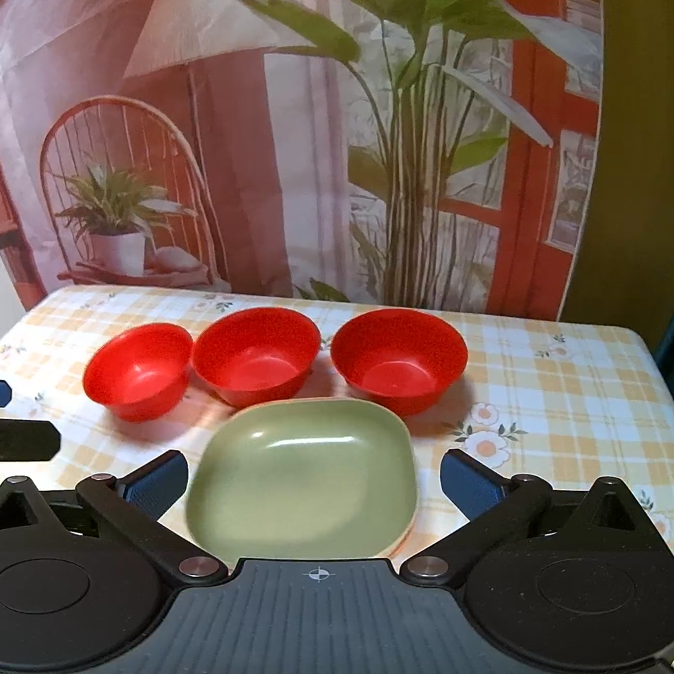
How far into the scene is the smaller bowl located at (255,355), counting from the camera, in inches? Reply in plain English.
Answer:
The smaller bowl located at (255,355) is at a depth of 15.8in.
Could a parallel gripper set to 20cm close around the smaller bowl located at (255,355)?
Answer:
Yes.
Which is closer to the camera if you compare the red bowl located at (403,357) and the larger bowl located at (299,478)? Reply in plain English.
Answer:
Between the red bowl located at (403,357) and the larger bowl located at (299,478), the one that comes first in depth is the larger bowl.
